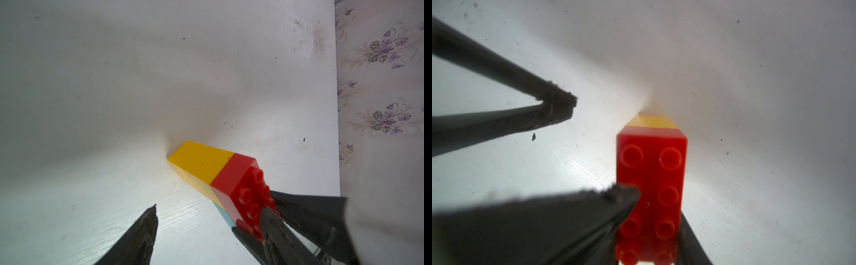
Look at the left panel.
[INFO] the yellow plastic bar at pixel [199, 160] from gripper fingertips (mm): 51
